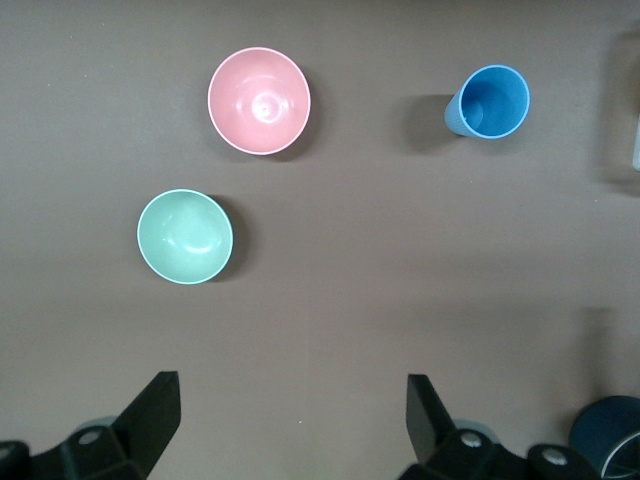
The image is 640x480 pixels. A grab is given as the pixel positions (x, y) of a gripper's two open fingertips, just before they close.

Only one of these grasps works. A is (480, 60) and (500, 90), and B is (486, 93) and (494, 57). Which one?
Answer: B

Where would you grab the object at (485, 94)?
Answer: [[470, 69], [476, 144]]

